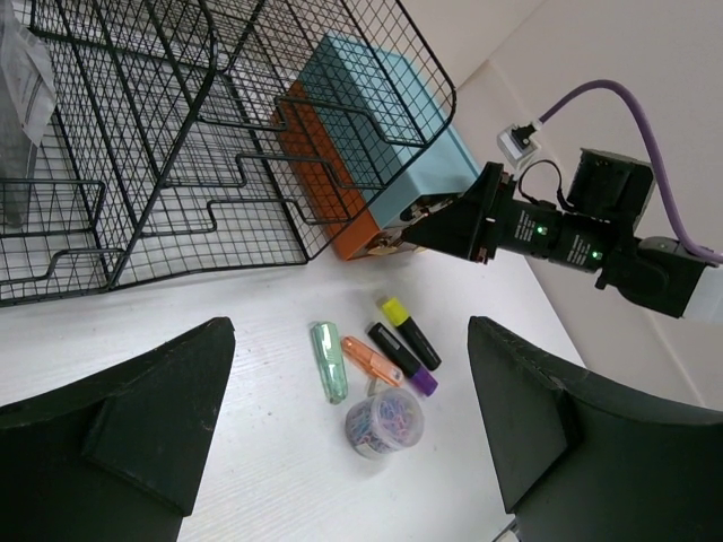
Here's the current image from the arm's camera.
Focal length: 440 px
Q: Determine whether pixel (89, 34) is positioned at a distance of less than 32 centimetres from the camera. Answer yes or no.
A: no
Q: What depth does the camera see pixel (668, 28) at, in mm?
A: 692 millimetres
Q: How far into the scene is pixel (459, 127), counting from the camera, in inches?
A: 38.1 inches
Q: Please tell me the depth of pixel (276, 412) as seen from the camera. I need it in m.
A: 0.410 metres
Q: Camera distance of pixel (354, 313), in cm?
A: 53.0 centimetres
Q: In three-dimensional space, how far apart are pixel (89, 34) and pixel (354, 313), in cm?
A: 43.2 centimetres
